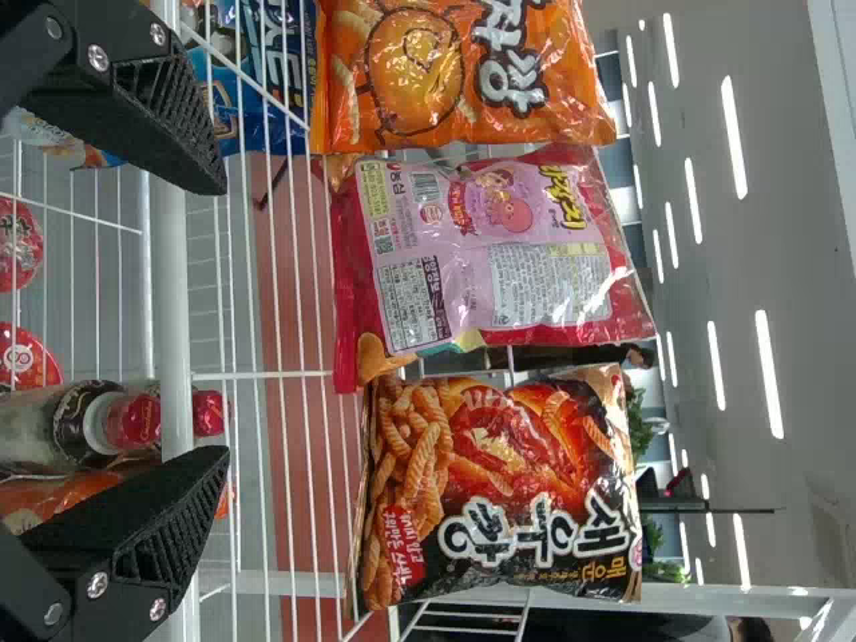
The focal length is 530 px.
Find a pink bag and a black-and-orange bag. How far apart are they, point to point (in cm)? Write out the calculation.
Pink bag: pixel (468, 254), depth ≈ 34.5 cm
Black-and-orange bag: pixel (502, 487), depth ≈ 34.7 cm
Offset across the image ≈ 15.5 cm
Depth offset = 34.7 − 34.5 = 0.2 cm
Distance = √(offset across the image² + depth offset²) = √(15.5² + 0.2²) = 15.5 cm
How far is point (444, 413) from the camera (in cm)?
35.7
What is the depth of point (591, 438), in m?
0.369
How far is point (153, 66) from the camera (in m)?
0.117
